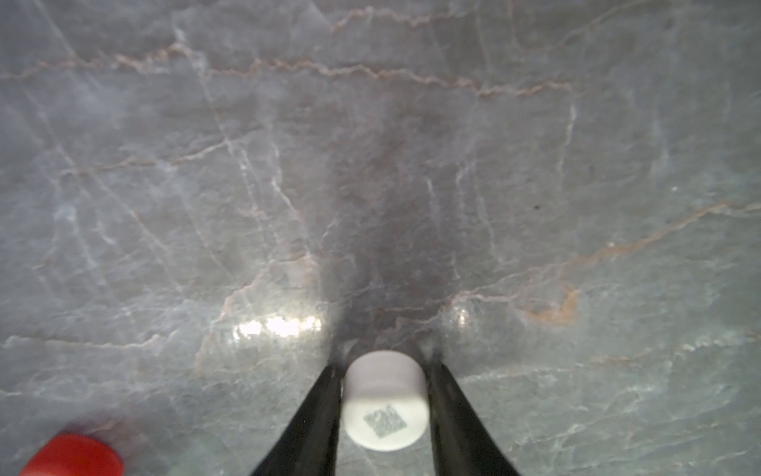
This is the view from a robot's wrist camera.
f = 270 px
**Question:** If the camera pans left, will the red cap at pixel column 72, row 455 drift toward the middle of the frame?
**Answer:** yes

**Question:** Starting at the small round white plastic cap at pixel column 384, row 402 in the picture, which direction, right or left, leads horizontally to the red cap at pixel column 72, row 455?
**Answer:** left

